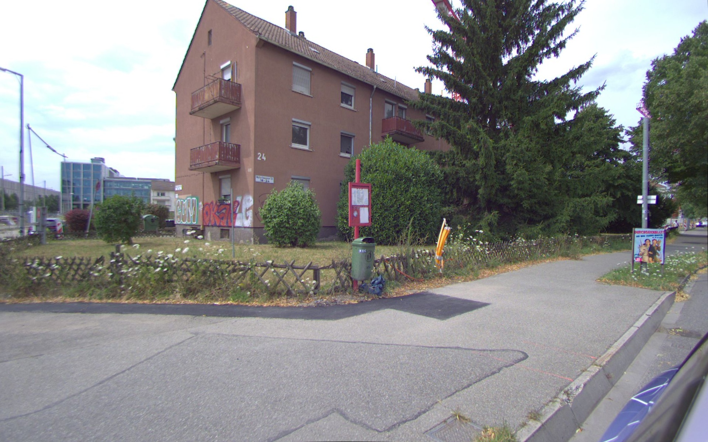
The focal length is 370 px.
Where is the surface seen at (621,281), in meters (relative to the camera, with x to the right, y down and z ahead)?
(6.12, 1.41, 8.25)

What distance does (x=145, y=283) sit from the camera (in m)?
6.35

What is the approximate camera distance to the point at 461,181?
1795 cm

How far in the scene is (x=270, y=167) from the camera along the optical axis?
17350 millimetres

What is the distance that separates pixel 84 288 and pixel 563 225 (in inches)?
676

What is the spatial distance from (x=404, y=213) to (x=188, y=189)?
13.3 metres

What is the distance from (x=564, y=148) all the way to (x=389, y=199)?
8.95m

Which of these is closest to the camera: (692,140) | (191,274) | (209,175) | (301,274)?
(191,274)

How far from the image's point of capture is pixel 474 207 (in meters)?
19.0

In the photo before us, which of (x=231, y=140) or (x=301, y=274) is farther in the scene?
(x=231, y=140)

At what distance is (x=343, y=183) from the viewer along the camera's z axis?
18.1 meters

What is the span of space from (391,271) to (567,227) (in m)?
13.6

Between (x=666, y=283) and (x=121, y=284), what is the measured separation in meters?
10.8

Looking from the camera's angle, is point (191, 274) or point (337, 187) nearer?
point (191, 274)

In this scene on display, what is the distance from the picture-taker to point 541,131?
56.5ft

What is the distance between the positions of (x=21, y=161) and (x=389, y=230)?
1540 cm

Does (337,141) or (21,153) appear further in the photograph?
(337,141)

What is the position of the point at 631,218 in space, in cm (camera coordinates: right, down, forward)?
(2558, 18, 3323)

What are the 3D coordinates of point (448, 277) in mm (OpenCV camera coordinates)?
(2251, 1327, 8297)

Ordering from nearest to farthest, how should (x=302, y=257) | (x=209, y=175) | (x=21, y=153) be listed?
(x=302, y=257) → (x=21, y=153) → (x=209, y=175)

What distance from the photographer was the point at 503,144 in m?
17.1

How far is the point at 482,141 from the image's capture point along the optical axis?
53.6ft

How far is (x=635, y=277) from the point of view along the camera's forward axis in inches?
331
